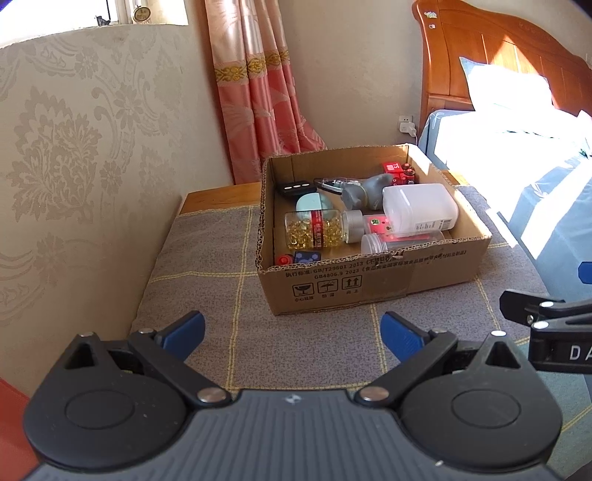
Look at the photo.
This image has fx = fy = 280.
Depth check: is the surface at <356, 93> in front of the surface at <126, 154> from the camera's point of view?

No.

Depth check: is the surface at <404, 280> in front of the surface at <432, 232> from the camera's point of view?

Yes.

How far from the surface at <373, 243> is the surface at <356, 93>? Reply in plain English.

I'd say 128.5 cm.

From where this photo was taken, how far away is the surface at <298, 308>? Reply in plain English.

It's about 29.1 cm away.

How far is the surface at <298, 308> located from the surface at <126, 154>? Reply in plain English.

roughly 31.6 cm

